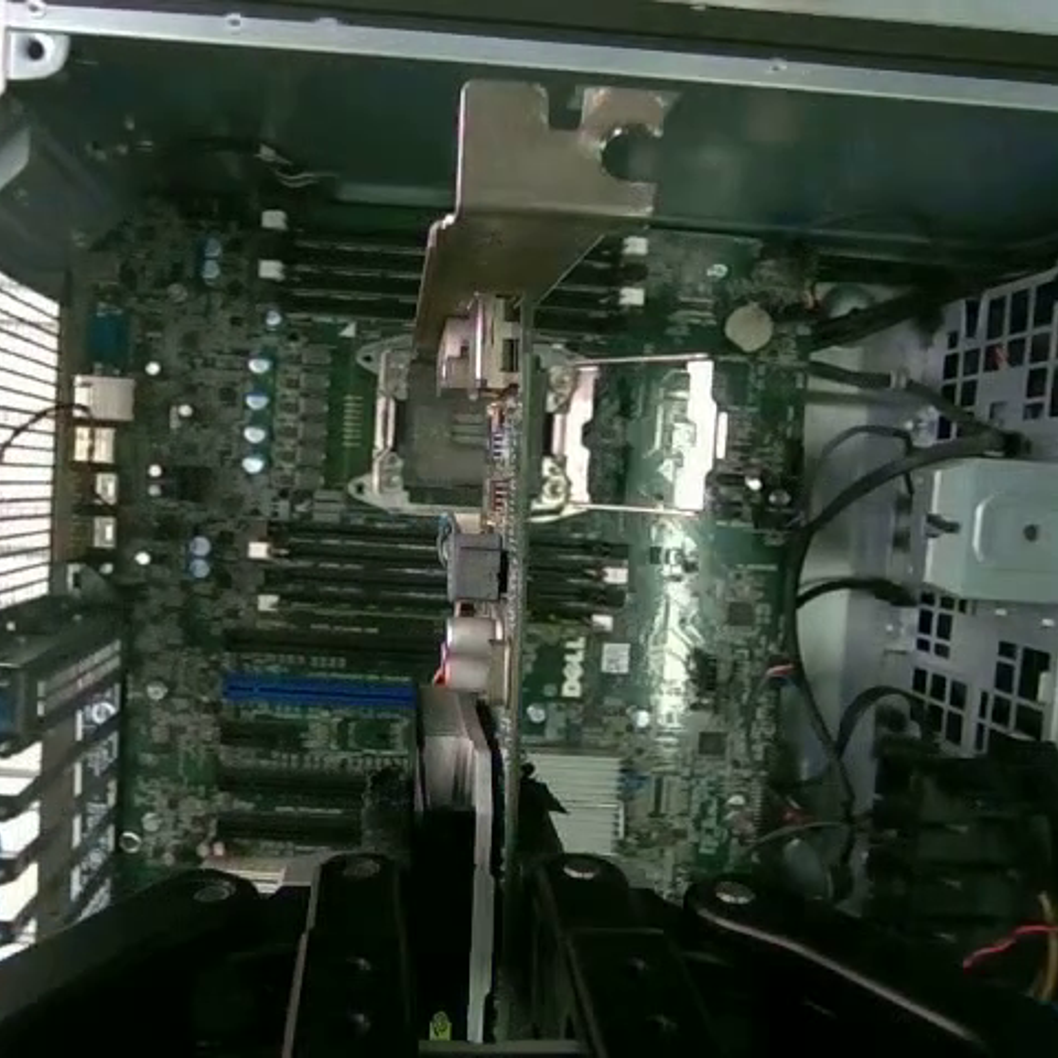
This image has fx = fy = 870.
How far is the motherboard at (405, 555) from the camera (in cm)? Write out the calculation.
True size ≈ 29.7 cm
Endpoints: (76, 544), (777, 569)
Size in pixels = √((777 − 76)² + (569 − 544)²) = 701 px
Depth = focal length × true size ÷ size in pixels = 870 × 29.7 ÷ 701 = 36.9 cm
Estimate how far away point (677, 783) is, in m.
0.38
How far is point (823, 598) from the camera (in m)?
0.39
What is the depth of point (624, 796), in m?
0.38
